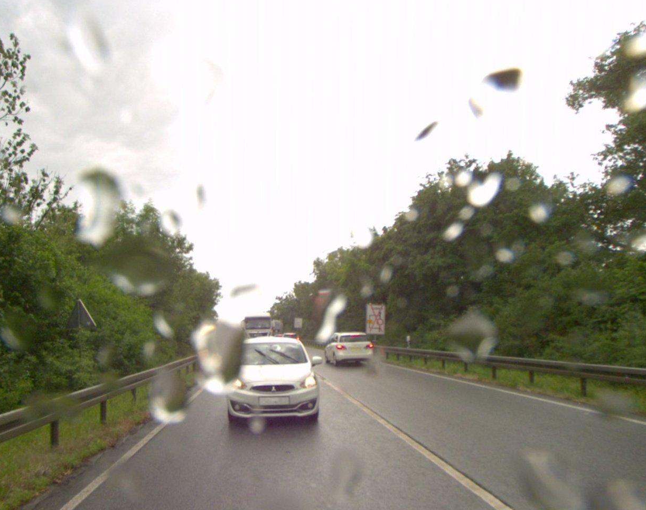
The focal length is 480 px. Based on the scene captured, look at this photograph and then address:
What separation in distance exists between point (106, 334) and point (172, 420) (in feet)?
20.1

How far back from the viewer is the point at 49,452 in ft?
18.8

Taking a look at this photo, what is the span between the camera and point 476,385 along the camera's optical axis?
14.1 metres

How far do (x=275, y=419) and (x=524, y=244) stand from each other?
61.5ft

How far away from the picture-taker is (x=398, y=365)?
2258cm

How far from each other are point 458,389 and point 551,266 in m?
8.32

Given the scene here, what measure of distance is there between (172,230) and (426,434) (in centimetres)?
2463

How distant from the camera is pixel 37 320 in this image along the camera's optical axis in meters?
10.6

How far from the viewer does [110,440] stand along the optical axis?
6766 millimetres

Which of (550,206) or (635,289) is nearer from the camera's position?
(635,289)

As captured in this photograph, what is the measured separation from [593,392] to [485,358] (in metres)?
5.24

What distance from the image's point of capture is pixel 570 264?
55.4 ft

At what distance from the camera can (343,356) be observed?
65.7ft

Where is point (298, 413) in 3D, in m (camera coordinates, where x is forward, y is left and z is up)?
(8.47, 0.47, -2.90)

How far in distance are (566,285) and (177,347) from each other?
73.4ft

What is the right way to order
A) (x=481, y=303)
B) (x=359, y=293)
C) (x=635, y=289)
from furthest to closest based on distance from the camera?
(x=359, y=293) > (x=481, y=303) > (x=635, y=289)

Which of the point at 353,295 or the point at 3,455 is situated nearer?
the point at 3,455

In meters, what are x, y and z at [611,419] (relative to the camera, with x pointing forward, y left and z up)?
(8.73, -5.02, -2.94)

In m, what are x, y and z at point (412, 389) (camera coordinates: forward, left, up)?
(13.05, -2.39, -3.71)

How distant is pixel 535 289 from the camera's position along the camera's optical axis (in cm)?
1981

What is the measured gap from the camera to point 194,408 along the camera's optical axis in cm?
1037

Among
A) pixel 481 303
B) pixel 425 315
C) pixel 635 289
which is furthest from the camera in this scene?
pixel 425 315
